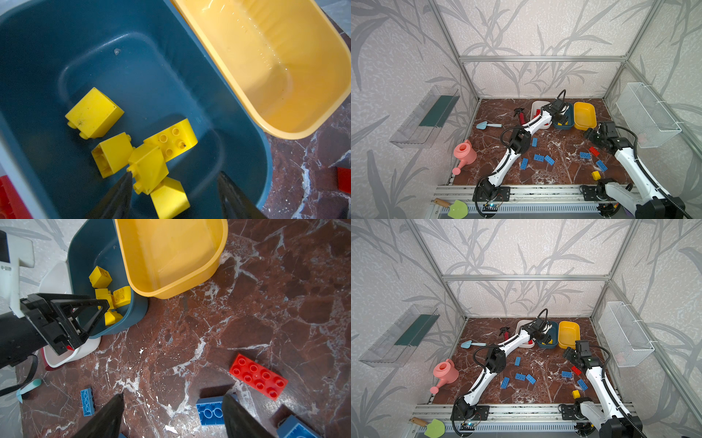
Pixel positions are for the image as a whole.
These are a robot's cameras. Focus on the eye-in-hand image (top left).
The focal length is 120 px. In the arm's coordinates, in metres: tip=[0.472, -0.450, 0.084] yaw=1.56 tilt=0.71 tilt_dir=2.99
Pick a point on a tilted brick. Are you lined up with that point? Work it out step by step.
Tilted brick: at (149, 166)
Spot straight below the gripper: (169, 168)
Offset right in the image ≈ -0.021 m
Offset up in the image ≈ 0.005 m
Image right, in the arm's axes = (cos(yaw), sin(yaw)) = (cos(1.56), sin(1.56)) = (0.011, 1.000)
Image up, in the arm's axes = (-sin(yaw), cos(yaw)) = (-1.000, 0.011)
Move = offset right × image right + offset up × image up = -0.021 × (0.011, 1.000) + 0.005 × (-1.000, 0.011) = (-0.005, -0.021) m
Goal = tip + move = (0.472, -0.450) + (-0.005, -0.021) = (0.467, -0.471) m
Length of the move = √((-0.005)² + (-0.021)²) = 0.022 m
Lined up (within 0.02 m)? 0.022 ≥ 0.02, so no
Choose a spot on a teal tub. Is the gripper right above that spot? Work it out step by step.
Teal tub: at (133, 66)
Spot straight below the gripper: (169, 168)
Offset right in the image ≈ -0.049 m
Offset up in the image ≈ 0.120 m
Image right, in the arm's axes = (cos(yaw), sin(yaw)) = (cos(1.56), sin(1.56)) = (0.011, 1.000)
Image up, in the arm's axes = (-sin(yaw), cos(yaw)) = (-1.000, 0.011)
Move = offset right × image right + offset up × image up = -0.049 × (0.011, 1.000) + 0.120 × (-1.000, 0.011) = (-0.121, -0.048) m
Goal = tip + move = (0.472, -0.450) + (-0.121, -0.048) = (0.351, -0.498) m
Length of the move = √((-0.121)² + (-0.048)²) = 0.130 m
Lined up (within 0.02 m)? 0.130 ≥ 0.02, so no
